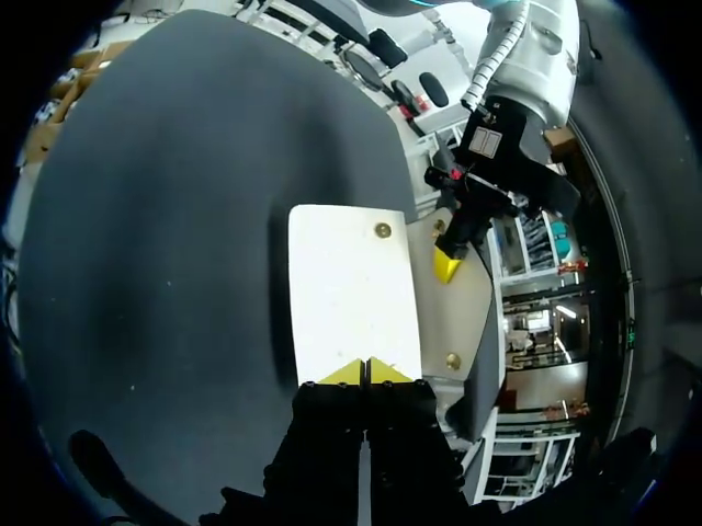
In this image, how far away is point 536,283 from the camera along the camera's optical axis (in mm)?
2235

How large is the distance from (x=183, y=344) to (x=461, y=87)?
380.9cm

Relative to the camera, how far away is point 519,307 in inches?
90.09

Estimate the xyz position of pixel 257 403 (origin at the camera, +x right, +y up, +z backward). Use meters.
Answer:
(-0.108, -0.134, -0.191)

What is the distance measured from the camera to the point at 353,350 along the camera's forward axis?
209 mm

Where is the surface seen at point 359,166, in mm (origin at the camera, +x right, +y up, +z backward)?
(-9, 201, -409)

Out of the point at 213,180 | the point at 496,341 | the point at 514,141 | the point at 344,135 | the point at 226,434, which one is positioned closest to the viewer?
the point at 514,141

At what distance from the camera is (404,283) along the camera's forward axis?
24.1 cm

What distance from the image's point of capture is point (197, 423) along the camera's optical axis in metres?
0.136

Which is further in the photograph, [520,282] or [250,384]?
[520,282]

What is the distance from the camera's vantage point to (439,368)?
0.239 m

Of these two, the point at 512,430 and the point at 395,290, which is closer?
the point at 395,290

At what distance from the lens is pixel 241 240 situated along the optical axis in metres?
0.216

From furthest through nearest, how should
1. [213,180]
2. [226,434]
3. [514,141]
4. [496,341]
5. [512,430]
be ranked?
1. [512,430]
2. [496,341]
3. [213,180]
4. [226,434]
5. [514,141]

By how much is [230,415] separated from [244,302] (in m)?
0.116

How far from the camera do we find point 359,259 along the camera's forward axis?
0.750 feet

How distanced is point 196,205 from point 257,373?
0.178 meters

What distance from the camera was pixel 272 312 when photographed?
23.1 cm

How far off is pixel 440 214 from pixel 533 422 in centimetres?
293.8

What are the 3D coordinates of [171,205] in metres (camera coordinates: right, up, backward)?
(-0.182, 0.063, -0.157)

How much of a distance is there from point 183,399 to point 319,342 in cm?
14.4

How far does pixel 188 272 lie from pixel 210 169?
0.372ft

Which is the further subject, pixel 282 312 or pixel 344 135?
pixel 344 135
